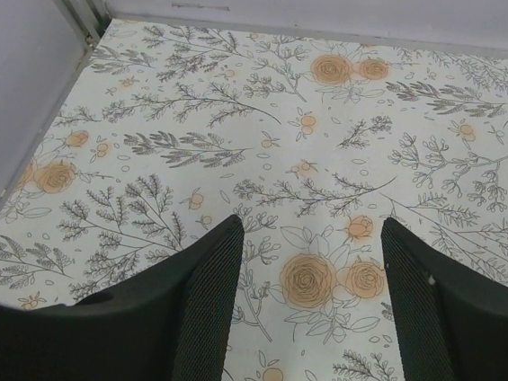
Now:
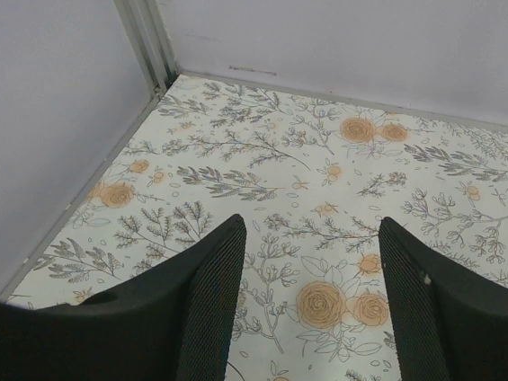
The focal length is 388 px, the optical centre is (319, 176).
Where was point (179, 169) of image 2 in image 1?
[126, 137]
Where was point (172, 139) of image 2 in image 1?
[113, 101]
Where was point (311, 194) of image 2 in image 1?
[284, 152]
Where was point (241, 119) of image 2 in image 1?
[193, 68]
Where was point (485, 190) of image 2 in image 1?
[481, 128]
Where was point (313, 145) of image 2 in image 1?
[281, 92]
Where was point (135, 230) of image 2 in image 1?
[82, 217]
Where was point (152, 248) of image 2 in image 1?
[106, 236]
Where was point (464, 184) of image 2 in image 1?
[457, 123]
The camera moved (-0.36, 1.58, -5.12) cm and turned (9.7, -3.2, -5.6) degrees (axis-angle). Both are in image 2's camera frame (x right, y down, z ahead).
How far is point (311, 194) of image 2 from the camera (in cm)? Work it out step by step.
Match in image 1: (284, 152)
Lens distortion: small
With the camera's turn undone = (284, 152) rotated by (-9.7, 3.2, 5.6) degrees = (305, 216)
Disparity in y = 216 − 194 = 22 px
Pixels from centre = 216 − 176 = 40 px
Depth = (focal length × move down − pixels from centre × move ahead) / disparity = (388 × 1.58 − 40 × (-5.12)) / 22 = (613.04 − (-204.8)) / 22 = 817.84 / 22 = 37.2 cm
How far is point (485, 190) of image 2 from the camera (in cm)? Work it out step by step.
Match in image 1: (481, 128)
Lens distortion: small
With the camera's turn undone = (481, 128) rotated by (-9.7, 3.2, 5.6) degrees = (507, 211)
Disparity in x = 507 − 485 = 22 px
Pixels from centre = 507 − 319 = 188 px
Depth = (focal length × move right − pixels from centre × move ahead) / disparity = (388 × (-0.36) − 188 × (-5.12)) / 22 = (-139.68 − (-962.56)) / 22 = 822.88 / 22 = 37.4 cm
